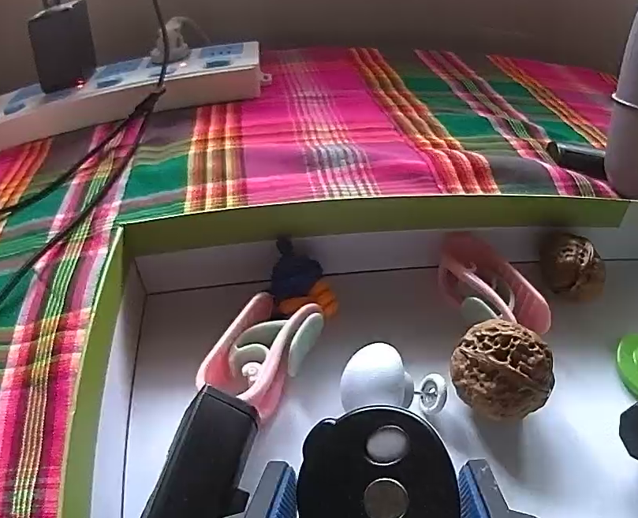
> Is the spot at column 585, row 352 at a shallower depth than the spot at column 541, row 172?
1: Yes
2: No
1
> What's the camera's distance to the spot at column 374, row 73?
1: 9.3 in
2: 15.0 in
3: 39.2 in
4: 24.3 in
2
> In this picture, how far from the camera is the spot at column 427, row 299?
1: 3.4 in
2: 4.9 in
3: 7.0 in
3
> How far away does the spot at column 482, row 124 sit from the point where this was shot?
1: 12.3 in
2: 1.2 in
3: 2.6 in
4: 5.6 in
1
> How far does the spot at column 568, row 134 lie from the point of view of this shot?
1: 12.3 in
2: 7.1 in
1
